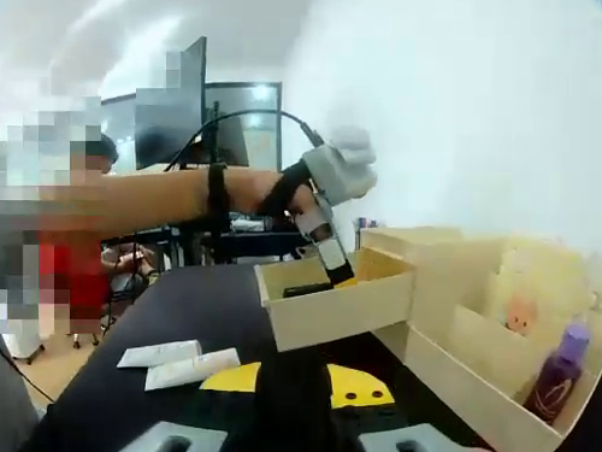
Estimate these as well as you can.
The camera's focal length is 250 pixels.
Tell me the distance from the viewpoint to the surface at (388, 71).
~27.0 inches

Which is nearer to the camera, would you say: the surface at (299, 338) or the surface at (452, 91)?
the surface at (299, 338)

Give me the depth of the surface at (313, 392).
~8.4 inches

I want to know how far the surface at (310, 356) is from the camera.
~11.2 inches

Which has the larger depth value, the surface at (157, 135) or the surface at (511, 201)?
the surface at (157, 135)

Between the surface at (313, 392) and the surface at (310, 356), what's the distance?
~2.8 inches

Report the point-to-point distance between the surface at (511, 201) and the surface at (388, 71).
~22.8 inches

